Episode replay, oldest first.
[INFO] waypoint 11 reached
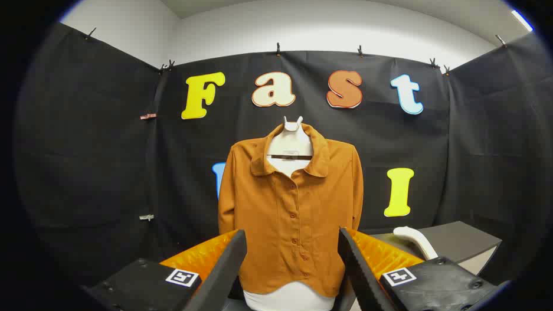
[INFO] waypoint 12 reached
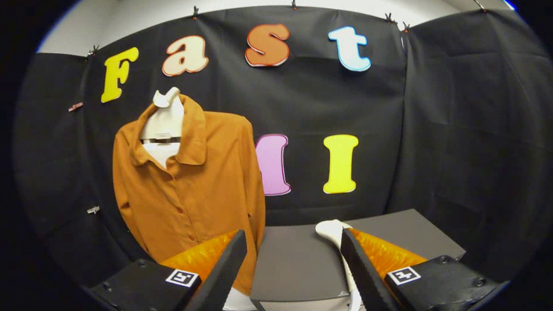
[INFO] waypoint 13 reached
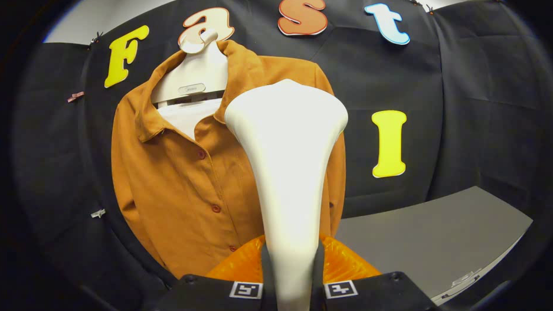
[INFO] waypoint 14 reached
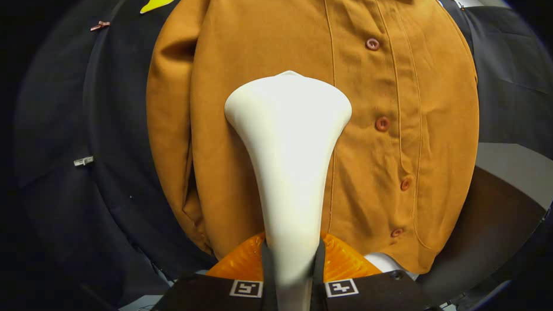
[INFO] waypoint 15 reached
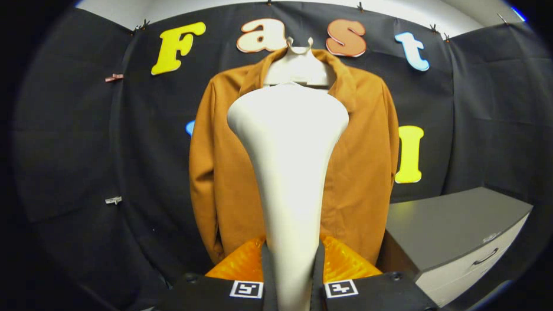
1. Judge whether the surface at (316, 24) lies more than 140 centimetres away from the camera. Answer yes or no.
No.
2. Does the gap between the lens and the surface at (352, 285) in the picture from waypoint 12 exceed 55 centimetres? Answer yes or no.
No.
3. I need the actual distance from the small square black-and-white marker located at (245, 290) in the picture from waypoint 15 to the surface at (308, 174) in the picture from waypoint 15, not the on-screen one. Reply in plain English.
Close to 7.6 centimetres.
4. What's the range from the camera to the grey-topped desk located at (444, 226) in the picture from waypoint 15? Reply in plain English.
The camera is 27.3 centimetres from the grey-topped desk located at (444, 226) in the picture from waypoint 15.
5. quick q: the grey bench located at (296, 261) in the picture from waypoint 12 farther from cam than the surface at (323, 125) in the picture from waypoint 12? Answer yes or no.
No.
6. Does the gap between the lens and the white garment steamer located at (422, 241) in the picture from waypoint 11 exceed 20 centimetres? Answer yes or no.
Yes.
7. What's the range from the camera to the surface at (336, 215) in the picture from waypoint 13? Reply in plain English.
It's roughly 30.7 centimetres from the lens.
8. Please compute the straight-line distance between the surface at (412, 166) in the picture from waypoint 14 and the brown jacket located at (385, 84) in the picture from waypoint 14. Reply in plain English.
About 10.5 centimetres apart.
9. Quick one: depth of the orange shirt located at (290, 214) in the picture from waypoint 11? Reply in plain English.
That's 53.9 centimetres.
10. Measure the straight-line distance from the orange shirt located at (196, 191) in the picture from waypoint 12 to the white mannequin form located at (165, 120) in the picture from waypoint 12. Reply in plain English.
~20.8 centimetres
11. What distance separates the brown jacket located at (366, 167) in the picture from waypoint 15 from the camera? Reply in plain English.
Roughly 34.4 centimetres.
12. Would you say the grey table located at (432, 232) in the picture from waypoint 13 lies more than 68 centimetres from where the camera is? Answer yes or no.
No.
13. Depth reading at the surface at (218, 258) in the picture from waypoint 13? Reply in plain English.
Estimated at 31.0 centimetres.
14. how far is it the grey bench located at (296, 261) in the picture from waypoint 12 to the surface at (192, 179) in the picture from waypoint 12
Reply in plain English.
32.9 centimetres
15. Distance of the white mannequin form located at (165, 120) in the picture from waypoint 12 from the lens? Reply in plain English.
Around 40.7 centimetres.
